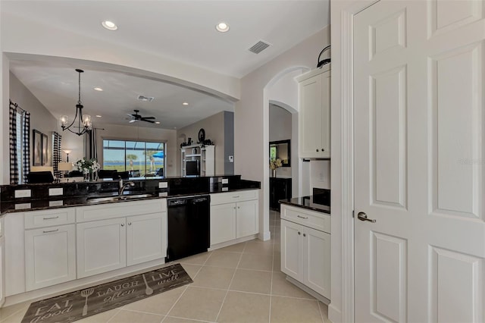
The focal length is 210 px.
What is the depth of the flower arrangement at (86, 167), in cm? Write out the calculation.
Edges: (76, 168), (98, 163)
Real span ≈ 33.0 cm
Apparent span = √((98 - 76)² + (168 - 163)²) = 23 px
Distance = focal length × real span / apparent span = 210 × 33.0 / 23 = 301.3 cm
